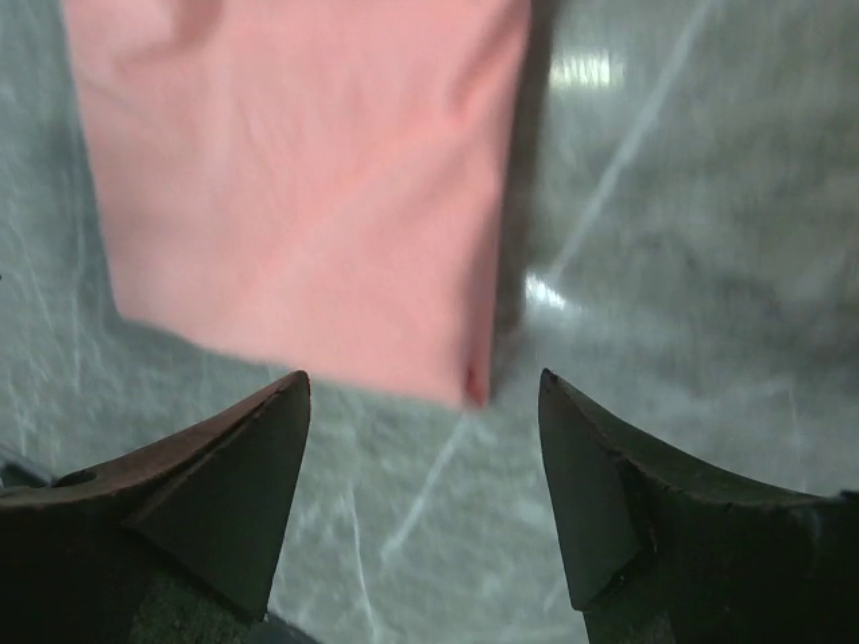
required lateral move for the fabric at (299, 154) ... left
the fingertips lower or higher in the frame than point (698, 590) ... higher
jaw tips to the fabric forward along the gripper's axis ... 11.2 centimeters
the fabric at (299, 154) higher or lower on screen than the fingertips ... higher
